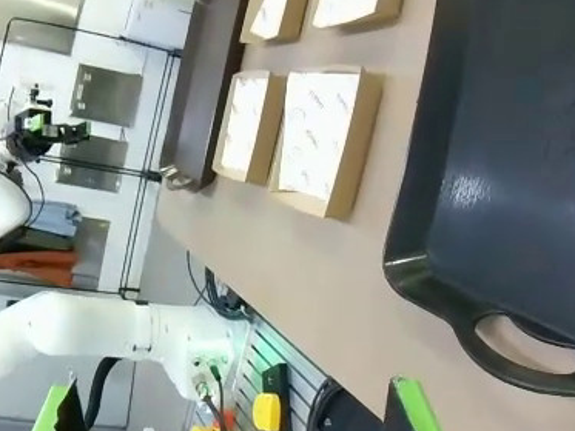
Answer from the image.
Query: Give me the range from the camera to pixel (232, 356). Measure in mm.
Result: 999 mm.
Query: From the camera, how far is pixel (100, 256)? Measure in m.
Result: 4.153 m.
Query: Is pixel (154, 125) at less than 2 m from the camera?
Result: No.
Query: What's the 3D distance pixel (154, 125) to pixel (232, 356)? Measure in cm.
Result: 344.4 cm.
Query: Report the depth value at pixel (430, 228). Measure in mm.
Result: 415 mm.
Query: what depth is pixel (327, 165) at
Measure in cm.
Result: 53.1 cm.
